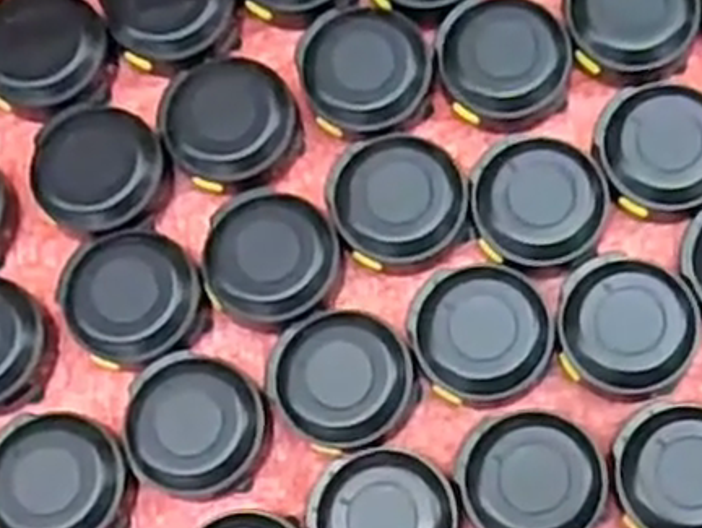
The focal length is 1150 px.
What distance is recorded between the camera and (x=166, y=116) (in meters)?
0.263

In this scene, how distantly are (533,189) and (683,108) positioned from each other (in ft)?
0.122

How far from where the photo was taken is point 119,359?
9.99 inches

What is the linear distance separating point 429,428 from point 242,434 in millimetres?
39

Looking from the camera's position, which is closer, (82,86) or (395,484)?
(395,484)

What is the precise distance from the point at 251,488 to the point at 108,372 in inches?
1.59

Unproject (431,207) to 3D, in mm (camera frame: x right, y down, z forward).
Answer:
(17, -12, 248)

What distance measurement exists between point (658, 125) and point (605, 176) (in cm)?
1.6

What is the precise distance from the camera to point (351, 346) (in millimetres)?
238

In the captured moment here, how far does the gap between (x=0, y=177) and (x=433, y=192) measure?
0.097 metres

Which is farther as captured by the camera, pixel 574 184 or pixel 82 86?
pixel 82 86

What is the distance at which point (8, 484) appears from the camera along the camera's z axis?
241mm

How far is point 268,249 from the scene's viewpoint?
0.819ft

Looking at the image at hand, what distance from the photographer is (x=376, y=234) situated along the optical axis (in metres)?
0.249

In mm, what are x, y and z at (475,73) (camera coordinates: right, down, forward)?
(27, -42, 254)

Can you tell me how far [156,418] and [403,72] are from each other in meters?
0.092

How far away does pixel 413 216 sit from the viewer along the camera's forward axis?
24.8cm

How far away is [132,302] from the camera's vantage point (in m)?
0.249

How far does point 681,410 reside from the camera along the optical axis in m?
0.228

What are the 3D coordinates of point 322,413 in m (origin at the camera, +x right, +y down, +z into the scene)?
(-0.006, 0.031, 0.238)
